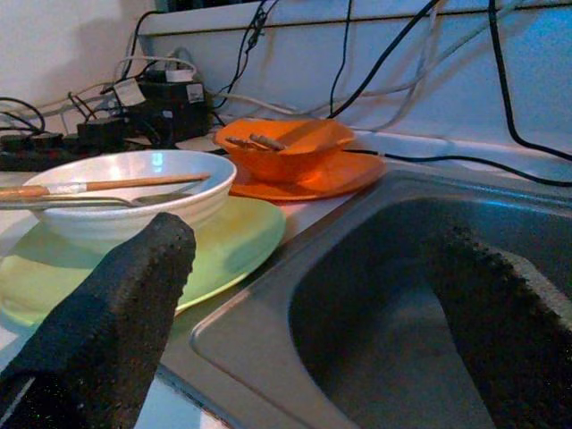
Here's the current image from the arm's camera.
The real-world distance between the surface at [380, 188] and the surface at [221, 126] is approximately 0.392 m.
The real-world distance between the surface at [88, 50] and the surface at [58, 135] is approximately 0.262 m.
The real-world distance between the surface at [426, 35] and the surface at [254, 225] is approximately 0.330 m.
